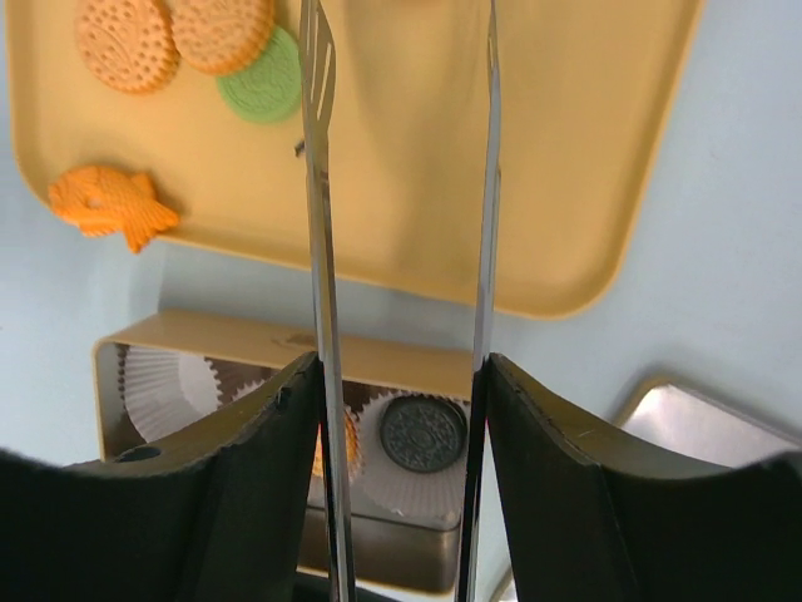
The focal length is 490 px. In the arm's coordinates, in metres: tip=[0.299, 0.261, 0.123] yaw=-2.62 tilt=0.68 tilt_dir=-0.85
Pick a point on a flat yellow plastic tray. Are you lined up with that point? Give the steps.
Flat yellow plastic tray: at (540, 151)
Spot straight below the gripper: (435, 295)
Offset right in the image ≈ 0.047 m
Offset up in the image ≈ 0.068 m
Image right, in the arm's axes = (cos(yaw), sin(yaw)) = (cos(-2.62), sin(-2.62)) = (-0.867, -0.498)
Image up, in the arm's axes = (-sin(yaw), cos(yaw)) = (0.498, -0.867)
Move = offset right × image right + offset up × image up = 0.047 × (-0.867, -0.498) + 0.068 × (0.498, -0.867) = (-0.007, -0.082) m
New position = tip + move = (0.299, 0.261) + (-0.007, -0.082) = (0.292, 0.179) m
Length of the move = √((-0.007)² + (-0.082)²) = 0.082 m
Lined up (within 0.02 m)? 0.082 ≥ 0.02, so no
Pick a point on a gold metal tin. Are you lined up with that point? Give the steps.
Gold metal tin: at (214, 332)
Spot straight below the gripper: (435, 295)
Offset right in the image ≈ -0.109 m
Offset up in the image ≈ -0.019 m
Image right, in the arm's axes = (cos(yaw), sin(yaw)) = (cos(-2.62), sin(-2.62)) = (-0.867, -0.498)
Image up, in the arm's axes = (-sin(yaw), cos(yaw)) = (0.498, -0.867)
Move = offset right × image right + offset up × image up = -0.109 × (-0.867, -0.498) + (-0.019) × (0.498, -0.867) = (0.085, 0.071) m
New position = tip + move = (0.299, 0.261) + (0.085, 0.071) = (0.384, 0.332) m
Length of the move = √(0.085² + 0.071²) = 0.111 m
Lined up (within 0.02 m)? 0.111 ≥ 0.02, so no
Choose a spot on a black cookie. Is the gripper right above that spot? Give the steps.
Black cookie: at (422, 432)
Spot straight below the gripper: (435, 295)
Offset right in the image ≈ -0.006 m
Offset up in the image ≈ -0.072 m
Image right, in the arm's axes = (cos(yaw), sin(yaw)) = (cos(-2.62), sin(-2.62)) = (-0.867, -0.498)
Image up, in the arm's axes = (-sin(yaw), cos(yaw)) = (0.498, -0.867)
Move = offset right × image right + offset up × image up = -0.006 × (-0.867, -0.498) + (-0.072) × (0.498, -0.867) = (-0.031, 0.065) m
New position = tip + move = (0.299, 0.261) + (-0.031, 0.065) = (0.268, 0.326) m
Length of the move = √((-0.031)² + 0.065²) = 0.072 m
Lined up (within 0.02 m)? 0.072 ≥ 0.02, so no
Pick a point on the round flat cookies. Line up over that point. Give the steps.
Round flat cookies: at (127, 43)
Spot straight below the gripper: (435, 295)
Offset right in the image ≈ -0.143 m
Offset up in the image ≈ 0.118 m
Image right, in the arm's axes = (cos(yaw), sin(yaw)) = (cos(-2.62), sin(-2.62)) = (-0.867, -0.498)
Image up, in the arm's axes = (-sin(yaw), cos(yaw)) = (0.498, -0.867)
Move = offset right × image right + offset up × image up = -0.143 × (-0.867, -0.498) + 0.118 × (0.498, -0.867) = (0.183, -0.031) m
New position = tip + move = (0.299, 0.261) + (0.183, -0.031) = (0.482, 0.230) m
Length of the move = √(0.183² + (-0.031)²) = 0.186 m
Lined up before the move (within 0.02 m)? 0.186 ≥ 0.02, so no
